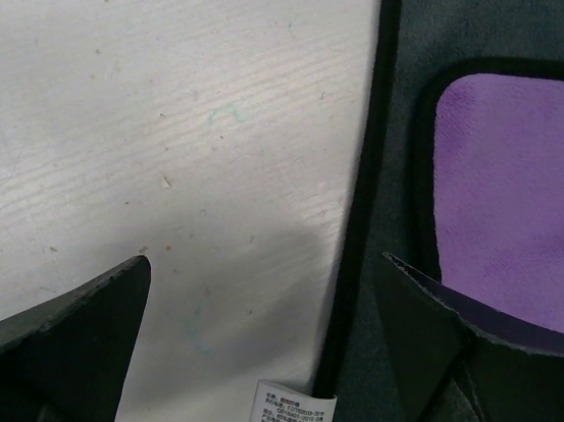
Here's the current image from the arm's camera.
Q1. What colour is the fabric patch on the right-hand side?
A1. Purple

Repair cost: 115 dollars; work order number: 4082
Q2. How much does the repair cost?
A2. 115 dollars

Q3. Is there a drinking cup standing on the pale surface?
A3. No, there is no cup on the pale surface.

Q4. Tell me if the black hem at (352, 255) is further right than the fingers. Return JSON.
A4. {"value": true}

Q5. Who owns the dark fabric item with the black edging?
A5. Can't tell from the photo

